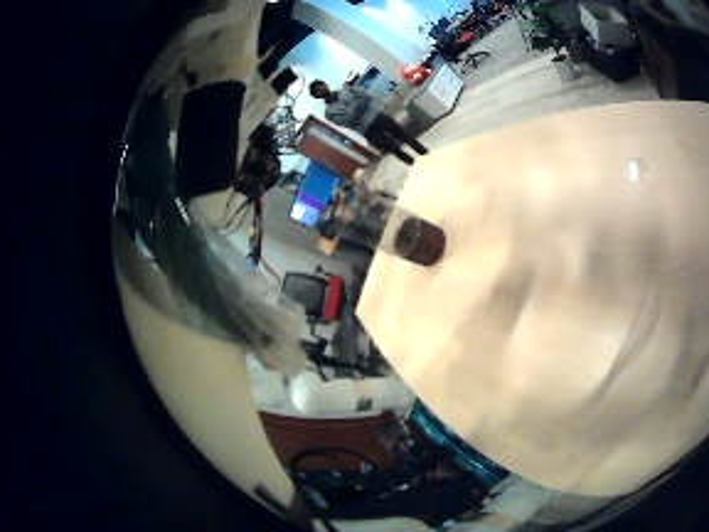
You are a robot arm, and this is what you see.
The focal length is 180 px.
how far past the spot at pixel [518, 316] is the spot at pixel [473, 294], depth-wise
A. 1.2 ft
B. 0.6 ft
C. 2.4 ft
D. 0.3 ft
D
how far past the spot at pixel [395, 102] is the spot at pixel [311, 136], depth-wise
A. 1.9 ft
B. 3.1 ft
B
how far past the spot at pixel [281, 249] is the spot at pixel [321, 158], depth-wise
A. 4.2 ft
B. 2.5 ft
A
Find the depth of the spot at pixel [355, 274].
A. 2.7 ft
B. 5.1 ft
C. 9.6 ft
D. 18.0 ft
C
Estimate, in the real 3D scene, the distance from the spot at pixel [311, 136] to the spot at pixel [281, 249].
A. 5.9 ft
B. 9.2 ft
B
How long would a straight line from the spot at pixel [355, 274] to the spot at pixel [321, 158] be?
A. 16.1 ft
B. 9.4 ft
B
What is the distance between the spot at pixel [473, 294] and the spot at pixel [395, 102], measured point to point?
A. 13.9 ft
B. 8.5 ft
A
